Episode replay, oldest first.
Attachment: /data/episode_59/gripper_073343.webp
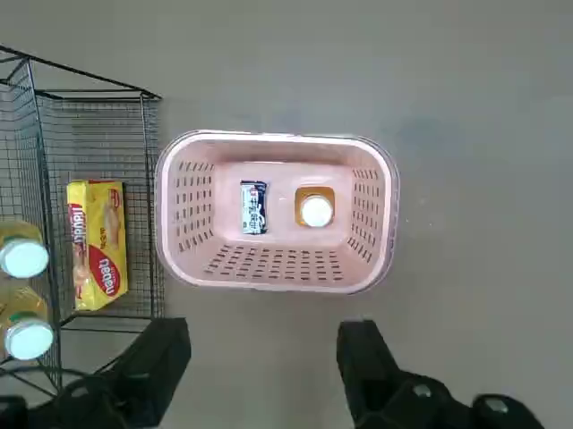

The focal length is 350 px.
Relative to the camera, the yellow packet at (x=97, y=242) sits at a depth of 542 millimetres.
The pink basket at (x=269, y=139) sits 420 millimetres from the camera.
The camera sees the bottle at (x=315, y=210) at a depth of 431 millimetres.
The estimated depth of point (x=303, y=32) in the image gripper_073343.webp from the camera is 559 millimetres.
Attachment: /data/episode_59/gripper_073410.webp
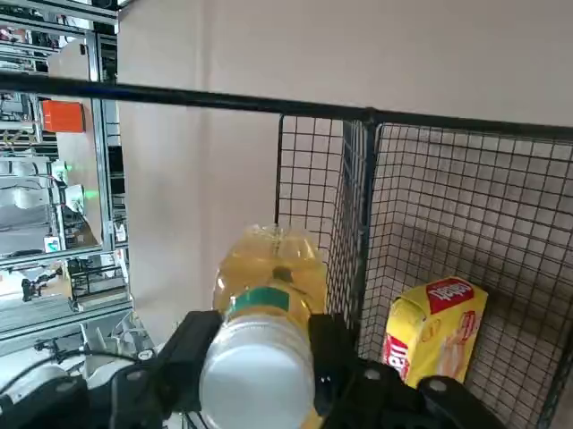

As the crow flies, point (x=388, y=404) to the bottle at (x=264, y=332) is 40 millimetres.
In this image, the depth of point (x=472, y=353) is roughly 330 millimetres.
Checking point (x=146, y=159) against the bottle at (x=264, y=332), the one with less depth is the bottle at (x=264, y=332).
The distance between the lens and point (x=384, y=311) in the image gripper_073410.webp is 409 millimetres.
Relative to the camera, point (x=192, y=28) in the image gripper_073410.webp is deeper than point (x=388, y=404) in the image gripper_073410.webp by 646 millimetres.
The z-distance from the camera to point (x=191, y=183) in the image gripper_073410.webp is 841 millimetres.
